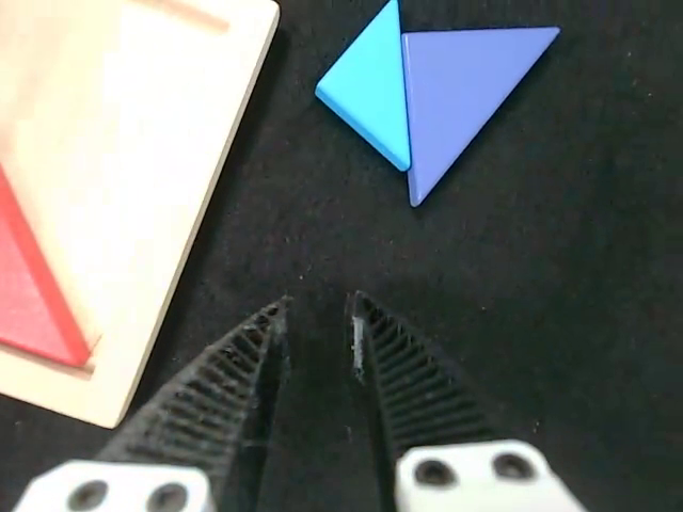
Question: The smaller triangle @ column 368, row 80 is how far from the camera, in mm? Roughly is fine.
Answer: Roughly 138 millimetres

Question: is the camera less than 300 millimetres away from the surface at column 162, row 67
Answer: Yes

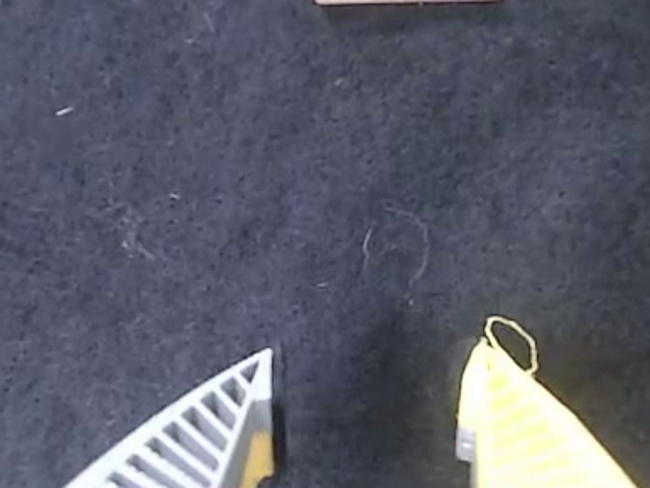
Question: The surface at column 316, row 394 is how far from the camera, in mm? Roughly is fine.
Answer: Roughly 149 millimetres

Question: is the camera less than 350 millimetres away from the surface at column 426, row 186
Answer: Yes

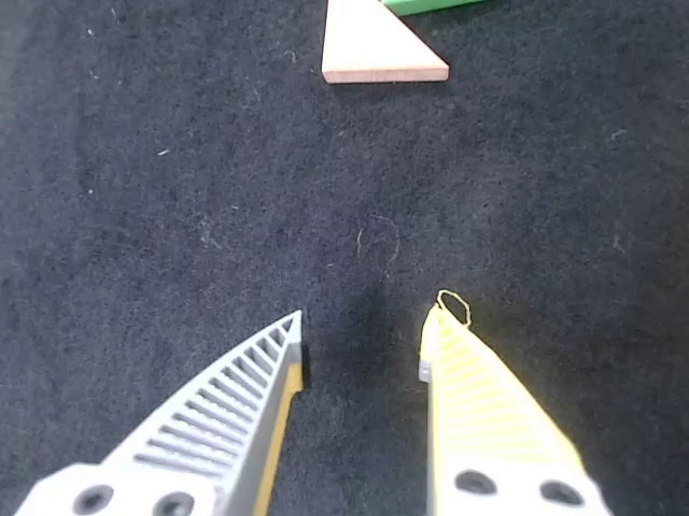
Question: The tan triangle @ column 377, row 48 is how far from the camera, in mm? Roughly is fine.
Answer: Roughly 143 millimetres

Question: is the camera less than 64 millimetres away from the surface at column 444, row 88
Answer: No

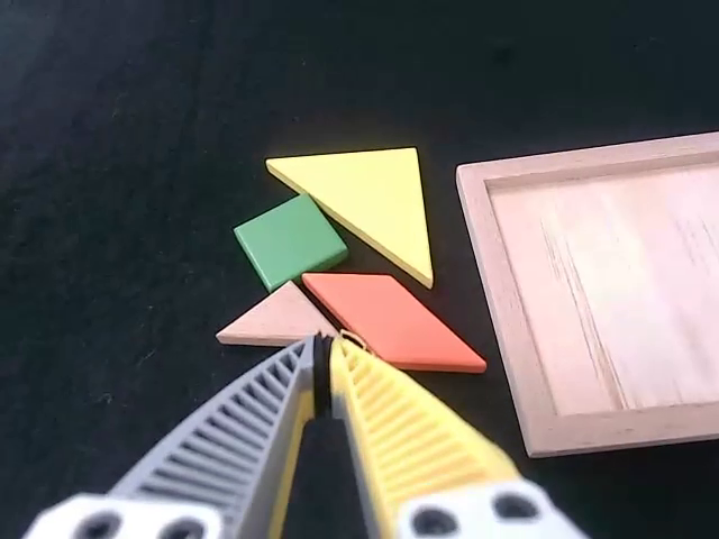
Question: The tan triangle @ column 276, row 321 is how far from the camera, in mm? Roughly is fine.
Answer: Roughly 184 millimetres

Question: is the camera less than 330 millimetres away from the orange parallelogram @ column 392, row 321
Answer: Yes

